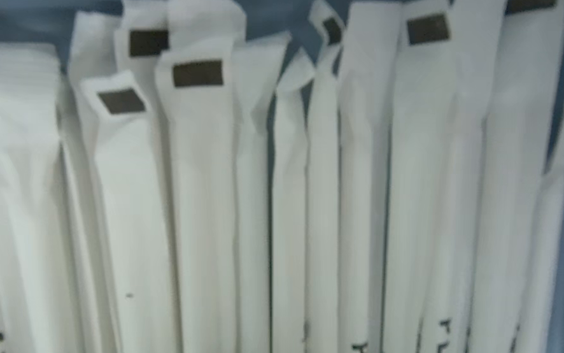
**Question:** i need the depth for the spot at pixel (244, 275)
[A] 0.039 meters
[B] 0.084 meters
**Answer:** B

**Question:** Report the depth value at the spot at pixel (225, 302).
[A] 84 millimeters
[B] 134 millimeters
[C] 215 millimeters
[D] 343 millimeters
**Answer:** A

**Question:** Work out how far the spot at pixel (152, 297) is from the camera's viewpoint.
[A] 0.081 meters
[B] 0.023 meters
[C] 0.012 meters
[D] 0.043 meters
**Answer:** A

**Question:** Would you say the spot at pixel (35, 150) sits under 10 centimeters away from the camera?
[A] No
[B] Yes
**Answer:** B

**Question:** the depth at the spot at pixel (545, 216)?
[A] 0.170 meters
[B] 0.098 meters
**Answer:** B

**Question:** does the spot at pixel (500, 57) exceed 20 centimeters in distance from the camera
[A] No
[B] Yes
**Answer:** A

